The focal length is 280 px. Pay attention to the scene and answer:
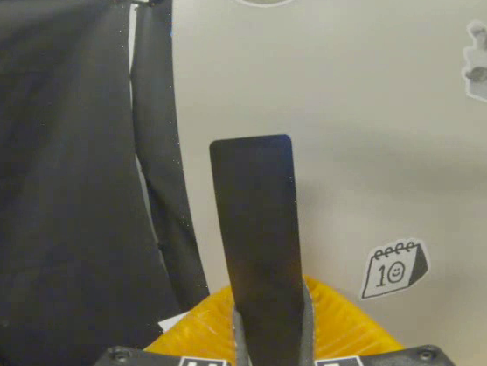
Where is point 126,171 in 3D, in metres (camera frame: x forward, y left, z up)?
(0.955, 0.424, 0.045)

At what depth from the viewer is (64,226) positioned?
723 millimetres

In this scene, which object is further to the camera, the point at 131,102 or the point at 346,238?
the point at 131,102

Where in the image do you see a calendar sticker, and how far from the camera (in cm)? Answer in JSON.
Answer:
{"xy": [394, 267], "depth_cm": 15.0}

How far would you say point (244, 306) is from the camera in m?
0.117

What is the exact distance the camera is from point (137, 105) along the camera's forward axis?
0.990 metres

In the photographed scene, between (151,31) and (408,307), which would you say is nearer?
(408,307)

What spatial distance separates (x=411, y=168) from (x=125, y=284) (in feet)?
3.295

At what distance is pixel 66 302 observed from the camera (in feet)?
2.230

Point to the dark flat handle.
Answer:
(254, 239)

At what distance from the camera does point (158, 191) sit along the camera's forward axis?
3.325 ft

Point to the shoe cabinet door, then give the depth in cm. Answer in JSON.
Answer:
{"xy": [386, 144], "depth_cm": 14.3}

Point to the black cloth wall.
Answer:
[9,159]

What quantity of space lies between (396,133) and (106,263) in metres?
0.953

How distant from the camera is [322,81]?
14.4 cm

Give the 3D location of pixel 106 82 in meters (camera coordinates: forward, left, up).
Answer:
(0.864, 0.504, 0.401)

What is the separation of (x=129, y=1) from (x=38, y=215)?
1019mm

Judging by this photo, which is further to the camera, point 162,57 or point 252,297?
point 162,57

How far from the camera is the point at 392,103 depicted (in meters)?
0.139

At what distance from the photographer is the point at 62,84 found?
2.314 feet

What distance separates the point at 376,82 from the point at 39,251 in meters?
0.903
